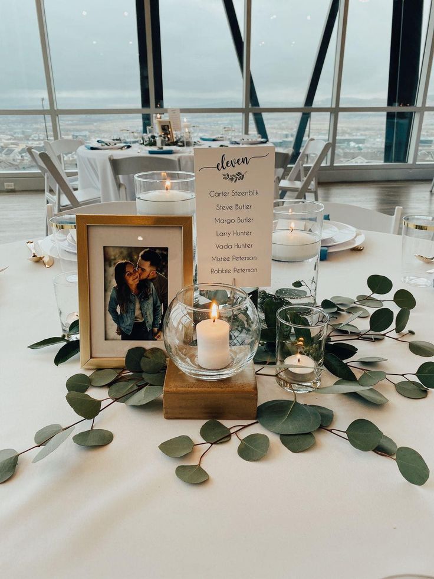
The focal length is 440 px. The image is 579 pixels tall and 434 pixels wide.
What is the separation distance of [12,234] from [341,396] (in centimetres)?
390

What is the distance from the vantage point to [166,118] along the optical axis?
395cm

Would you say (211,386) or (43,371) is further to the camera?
(43,371)

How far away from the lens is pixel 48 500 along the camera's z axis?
0.43 meters

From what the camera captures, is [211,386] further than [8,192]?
No

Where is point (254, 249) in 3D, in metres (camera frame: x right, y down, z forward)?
(0.05, -0.06, 0.64)

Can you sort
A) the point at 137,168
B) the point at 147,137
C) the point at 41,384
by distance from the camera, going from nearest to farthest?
the point at 41,384 < the point at 137,168 < the point at 147,137

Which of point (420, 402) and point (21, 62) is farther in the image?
point (21, 62)

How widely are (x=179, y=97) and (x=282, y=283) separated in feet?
19.2

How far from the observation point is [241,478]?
17.9 inches

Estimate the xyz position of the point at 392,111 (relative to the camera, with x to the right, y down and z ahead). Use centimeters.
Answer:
(245, -249, 613)

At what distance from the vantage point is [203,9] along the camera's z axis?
567cm

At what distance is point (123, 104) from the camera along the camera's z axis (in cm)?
573

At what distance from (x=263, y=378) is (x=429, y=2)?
6.93 metres

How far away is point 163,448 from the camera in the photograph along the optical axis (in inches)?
18.7

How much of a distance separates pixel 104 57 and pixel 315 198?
3.53m

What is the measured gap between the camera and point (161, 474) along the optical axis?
0.46m

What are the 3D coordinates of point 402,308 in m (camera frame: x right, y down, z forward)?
(0.31, 0.03, 0.73)

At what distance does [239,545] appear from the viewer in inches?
15.1

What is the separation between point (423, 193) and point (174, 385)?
18.8ft

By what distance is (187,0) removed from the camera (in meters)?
5.61

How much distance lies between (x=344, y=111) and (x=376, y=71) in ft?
2.40

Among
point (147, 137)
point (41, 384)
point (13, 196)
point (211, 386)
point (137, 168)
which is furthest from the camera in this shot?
point (13, 196)
